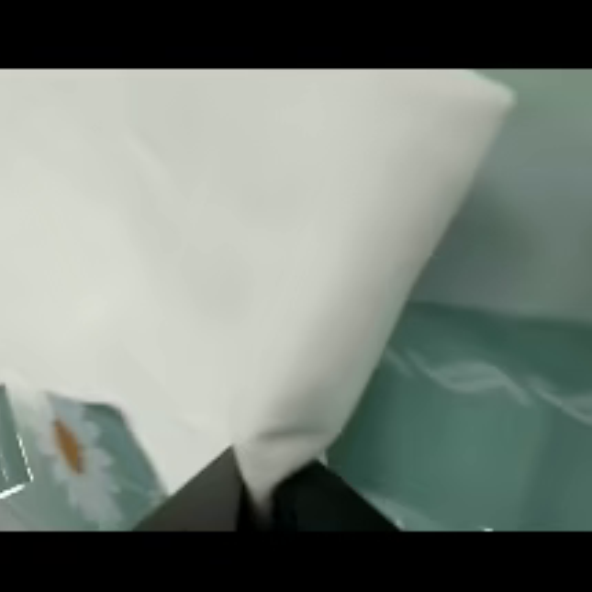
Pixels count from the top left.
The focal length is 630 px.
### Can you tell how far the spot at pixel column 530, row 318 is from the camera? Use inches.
6.0

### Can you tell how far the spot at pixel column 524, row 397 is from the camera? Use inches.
6.3

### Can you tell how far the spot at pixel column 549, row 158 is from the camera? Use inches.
5.4

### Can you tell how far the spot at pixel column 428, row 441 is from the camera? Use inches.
7.3

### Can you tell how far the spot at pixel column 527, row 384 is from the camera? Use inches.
6.2

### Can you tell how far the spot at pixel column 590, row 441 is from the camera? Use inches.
6.0

